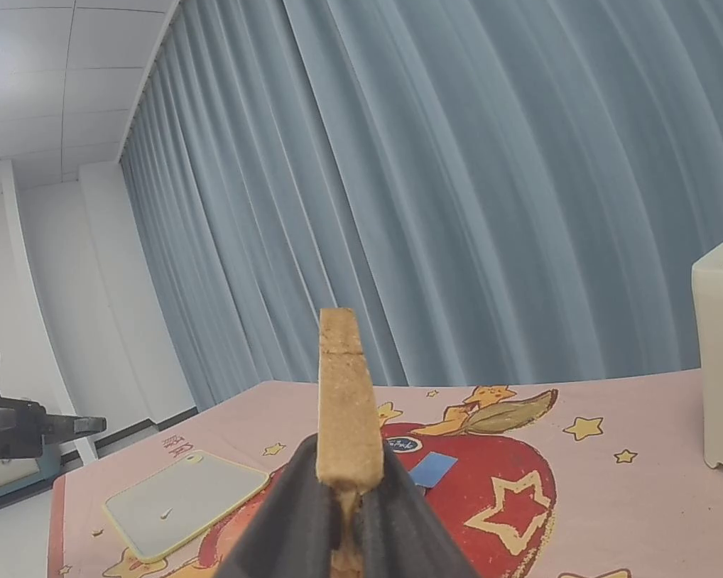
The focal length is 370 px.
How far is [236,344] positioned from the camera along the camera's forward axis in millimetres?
2310

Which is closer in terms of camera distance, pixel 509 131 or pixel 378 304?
pixel 509 131

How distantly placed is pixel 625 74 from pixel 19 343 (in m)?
4.357

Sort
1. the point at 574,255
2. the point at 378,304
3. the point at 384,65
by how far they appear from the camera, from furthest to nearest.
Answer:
the point at 378,304
the point at 384,65
the point at 574,255

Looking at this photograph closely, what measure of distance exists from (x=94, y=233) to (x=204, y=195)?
2189 mm

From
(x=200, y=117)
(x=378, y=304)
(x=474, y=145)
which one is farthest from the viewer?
(x=200, y=117)

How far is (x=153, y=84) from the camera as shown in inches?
90.85

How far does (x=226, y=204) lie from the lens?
189.0 centimetres

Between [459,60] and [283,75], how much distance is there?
30.02 inches

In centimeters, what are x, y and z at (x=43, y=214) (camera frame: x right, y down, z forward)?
(-334.3, -70.4, 304.6)

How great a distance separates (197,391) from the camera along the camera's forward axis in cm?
337.7

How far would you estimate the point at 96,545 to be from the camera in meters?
0.359

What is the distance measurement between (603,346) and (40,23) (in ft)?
9.965

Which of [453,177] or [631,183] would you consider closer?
[631,183]

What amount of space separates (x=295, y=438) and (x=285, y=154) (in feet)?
3.739

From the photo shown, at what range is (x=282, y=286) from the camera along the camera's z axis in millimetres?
1715

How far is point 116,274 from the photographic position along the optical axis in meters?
3.361

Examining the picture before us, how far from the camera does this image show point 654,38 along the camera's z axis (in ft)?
1.766

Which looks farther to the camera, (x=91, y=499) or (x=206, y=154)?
(x=206, y=154)

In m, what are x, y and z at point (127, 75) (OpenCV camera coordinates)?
(-1.803, -1.605, 2.226)

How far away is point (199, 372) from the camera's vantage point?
3106 millimetres

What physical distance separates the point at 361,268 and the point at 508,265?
1.728 ft

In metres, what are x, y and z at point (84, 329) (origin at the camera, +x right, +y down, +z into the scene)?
(-2.792, 0.473, 3.179)
